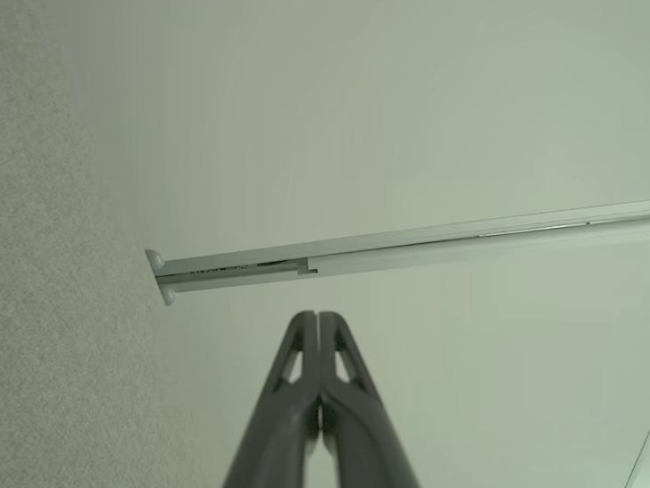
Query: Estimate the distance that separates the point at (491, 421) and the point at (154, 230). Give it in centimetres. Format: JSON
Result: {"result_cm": 83.2}
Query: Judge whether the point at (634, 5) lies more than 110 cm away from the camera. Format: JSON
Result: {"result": false}
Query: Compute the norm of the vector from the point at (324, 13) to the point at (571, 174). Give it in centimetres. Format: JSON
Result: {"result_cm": 46.7}
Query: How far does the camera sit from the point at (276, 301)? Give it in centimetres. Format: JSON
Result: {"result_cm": 80.0}
